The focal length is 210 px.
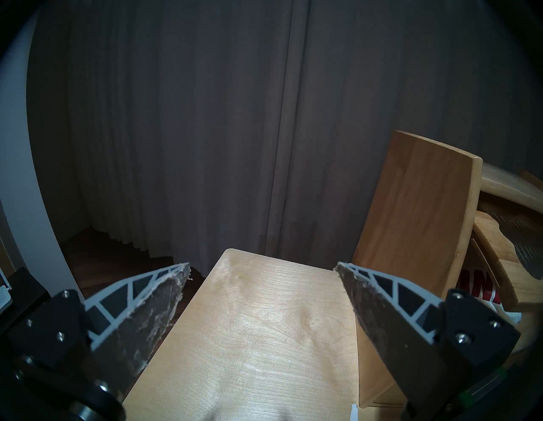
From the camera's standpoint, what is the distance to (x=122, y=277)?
4.215 feet

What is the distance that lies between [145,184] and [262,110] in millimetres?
875

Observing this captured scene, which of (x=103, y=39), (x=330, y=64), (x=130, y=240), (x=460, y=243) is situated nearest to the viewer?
(x=460, y=243)

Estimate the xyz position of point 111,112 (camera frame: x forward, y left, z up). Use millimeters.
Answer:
(1163, 1009, 621)

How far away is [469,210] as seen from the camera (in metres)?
0.178

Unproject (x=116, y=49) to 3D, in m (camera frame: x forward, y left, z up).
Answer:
(0.968, 0.896, 0.950)

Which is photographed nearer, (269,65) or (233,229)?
(269,65)

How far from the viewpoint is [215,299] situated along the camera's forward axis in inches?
17.88

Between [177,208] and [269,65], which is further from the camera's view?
[177,208]

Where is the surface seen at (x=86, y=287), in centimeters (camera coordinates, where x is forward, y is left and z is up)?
(115.0, 119.4, -51.3)

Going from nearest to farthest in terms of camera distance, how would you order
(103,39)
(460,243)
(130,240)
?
(460,243)
(103,39)
(130,240)

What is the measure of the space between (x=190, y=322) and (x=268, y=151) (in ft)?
2.720

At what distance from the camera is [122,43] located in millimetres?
932

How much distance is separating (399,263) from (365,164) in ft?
2.526

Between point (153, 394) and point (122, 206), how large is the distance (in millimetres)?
1521

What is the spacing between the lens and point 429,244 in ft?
0.787

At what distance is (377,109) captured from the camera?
0.864m

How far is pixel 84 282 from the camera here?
117.6 cm

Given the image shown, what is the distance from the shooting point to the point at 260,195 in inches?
44.24

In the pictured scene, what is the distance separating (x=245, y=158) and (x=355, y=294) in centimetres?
103.6

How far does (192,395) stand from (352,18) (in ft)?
4.244

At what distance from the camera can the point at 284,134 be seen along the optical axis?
971mm

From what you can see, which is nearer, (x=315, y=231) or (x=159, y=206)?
(x=315, y=231)
